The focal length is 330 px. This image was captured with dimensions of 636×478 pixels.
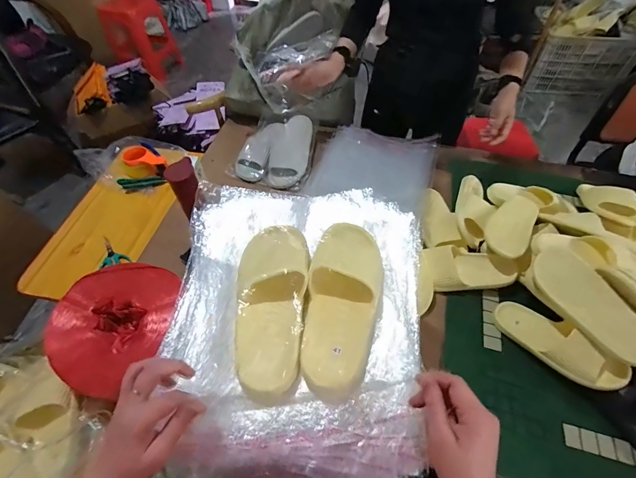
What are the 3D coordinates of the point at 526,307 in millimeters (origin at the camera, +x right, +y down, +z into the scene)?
(492, 162, 782)

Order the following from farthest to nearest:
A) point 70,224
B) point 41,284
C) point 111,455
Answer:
1. point 70,224
2. point 41,284
3. point 111,455

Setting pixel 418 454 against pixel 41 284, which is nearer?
pixel 418 454

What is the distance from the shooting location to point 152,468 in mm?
338

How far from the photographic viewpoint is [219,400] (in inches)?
16.43

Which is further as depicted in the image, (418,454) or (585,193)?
(585,193)

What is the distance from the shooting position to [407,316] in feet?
1.63

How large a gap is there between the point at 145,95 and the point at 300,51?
4.181 feet

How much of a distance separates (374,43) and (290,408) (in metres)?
1.16

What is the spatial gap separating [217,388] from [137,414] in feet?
0.34

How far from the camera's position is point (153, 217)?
3.336 ft

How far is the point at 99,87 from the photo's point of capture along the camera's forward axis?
6.006ft

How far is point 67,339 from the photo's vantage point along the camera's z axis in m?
0.64

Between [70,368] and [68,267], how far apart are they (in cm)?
42.7

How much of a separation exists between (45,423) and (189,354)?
0.46m

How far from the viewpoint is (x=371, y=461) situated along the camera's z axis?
400 millimetres

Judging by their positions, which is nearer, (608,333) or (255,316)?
(255,316)

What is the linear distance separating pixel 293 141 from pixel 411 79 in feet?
1.71

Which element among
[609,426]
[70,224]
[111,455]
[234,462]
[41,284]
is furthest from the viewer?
[70,224]

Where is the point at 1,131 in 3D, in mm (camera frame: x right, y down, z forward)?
(-1369, -465, 1439)

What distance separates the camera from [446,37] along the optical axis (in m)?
1.14

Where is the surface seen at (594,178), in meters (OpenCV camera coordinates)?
(0.922, -0.202, 1.109)

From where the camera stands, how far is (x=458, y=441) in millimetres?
326
